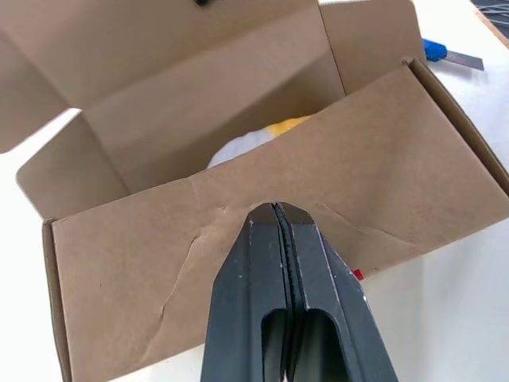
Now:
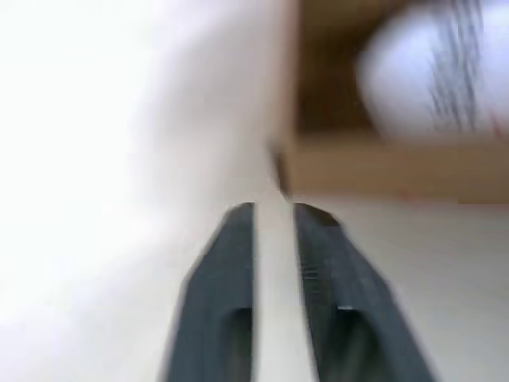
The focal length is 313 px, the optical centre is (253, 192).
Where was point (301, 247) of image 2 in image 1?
on the gripper
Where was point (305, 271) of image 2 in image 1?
on the gripper
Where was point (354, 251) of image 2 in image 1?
on the gripper
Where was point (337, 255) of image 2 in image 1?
on the gripper
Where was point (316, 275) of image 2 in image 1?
on the gripper
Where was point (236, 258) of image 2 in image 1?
on the gripper
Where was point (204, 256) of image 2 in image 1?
on the gripper
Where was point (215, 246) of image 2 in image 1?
on the gripper
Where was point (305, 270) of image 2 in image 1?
on the gripper
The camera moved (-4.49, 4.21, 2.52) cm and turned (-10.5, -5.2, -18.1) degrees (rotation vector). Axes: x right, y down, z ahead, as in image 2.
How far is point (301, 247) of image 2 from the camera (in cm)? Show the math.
In image 1: it moves with the camera, so can't triangulate
Depth ~ 7.6 cm
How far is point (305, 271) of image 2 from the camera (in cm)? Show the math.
In image 1: it moves with the camera, so can't triangulate
Depth ~ 7.1 cm
